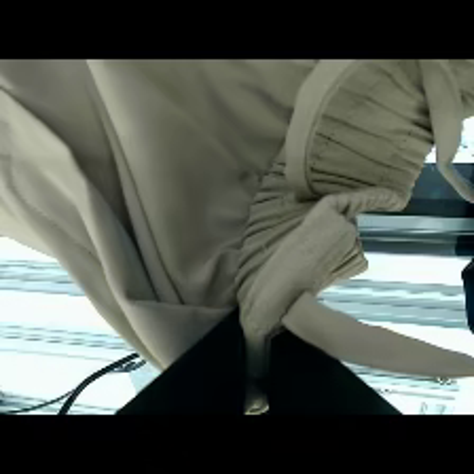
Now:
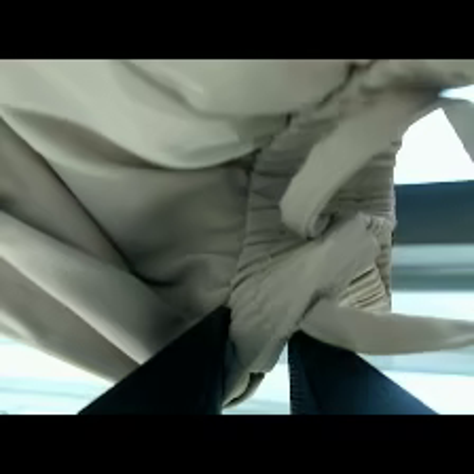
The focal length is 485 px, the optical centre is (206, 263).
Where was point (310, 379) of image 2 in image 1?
on the gripper
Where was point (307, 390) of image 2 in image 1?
on the gripper
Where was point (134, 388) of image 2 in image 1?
on the gripper
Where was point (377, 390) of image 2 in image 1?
on the gripper
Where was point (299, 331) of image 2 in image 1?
on the gripper
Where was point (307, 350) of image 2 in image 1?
on the gripper
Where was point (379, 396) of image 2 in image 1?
on the gripper
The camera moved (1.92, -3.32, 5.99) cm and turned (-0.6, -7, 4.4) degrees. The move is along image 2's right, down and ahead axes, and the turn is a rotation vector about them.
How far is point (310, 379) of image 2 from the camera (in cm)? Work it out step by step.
In image 1: it moves with the camera, so can't triangulate
Estimated depth ≈ 12.2 cm
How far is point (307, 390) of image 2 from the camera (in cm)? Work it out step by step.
In image 1: it moves with the camera, so can't triangulate
Estimated depth ≈ 12.5 cm
